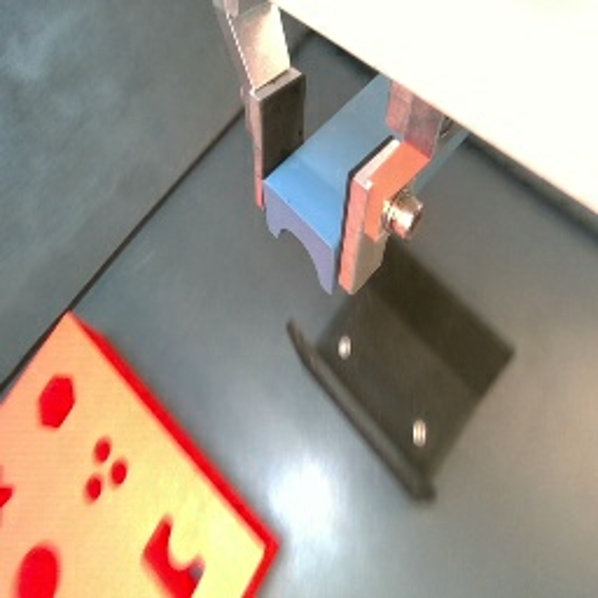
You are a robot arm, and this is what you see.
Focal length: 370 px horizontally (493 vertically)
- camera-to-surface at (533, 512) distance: 25 cm
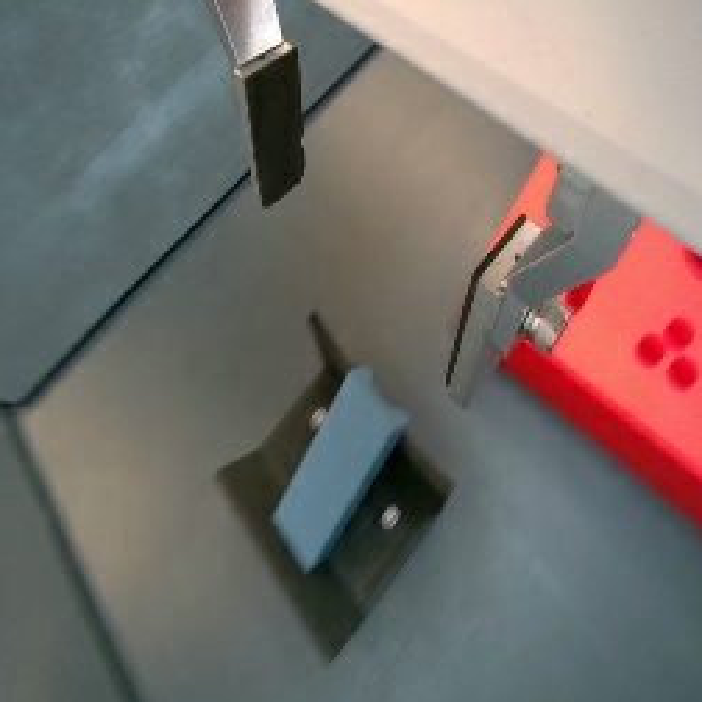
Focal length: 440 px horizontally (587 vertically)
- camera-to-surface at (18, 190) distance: 34 cm
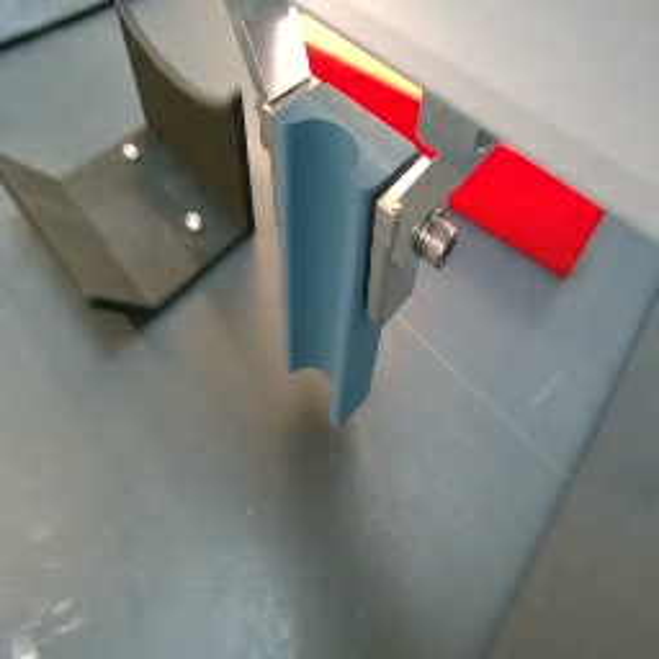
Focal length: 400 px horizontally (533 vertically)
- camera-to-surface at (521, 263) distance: 26 cm
